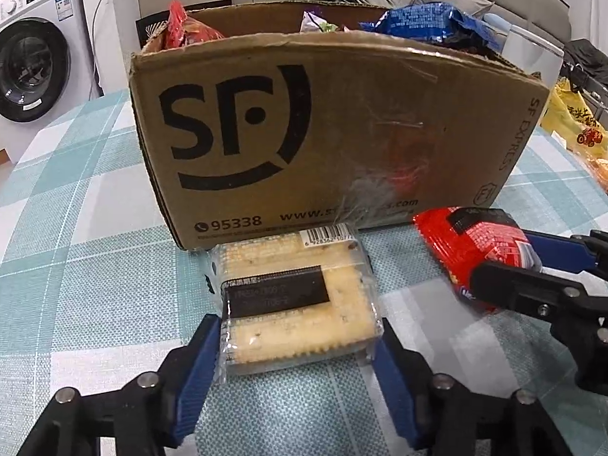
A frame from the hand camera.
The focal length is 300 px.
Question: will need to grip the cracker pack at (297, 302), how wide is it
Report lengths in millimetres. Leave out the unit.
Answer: 71

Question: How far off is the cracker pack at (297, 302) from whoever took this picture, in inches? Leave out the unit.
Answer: 5

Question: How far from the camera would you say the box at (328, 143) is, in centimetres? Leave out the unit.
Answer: 13

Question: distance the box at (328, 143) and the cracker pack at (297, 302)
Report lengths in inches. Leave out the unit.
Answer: 3

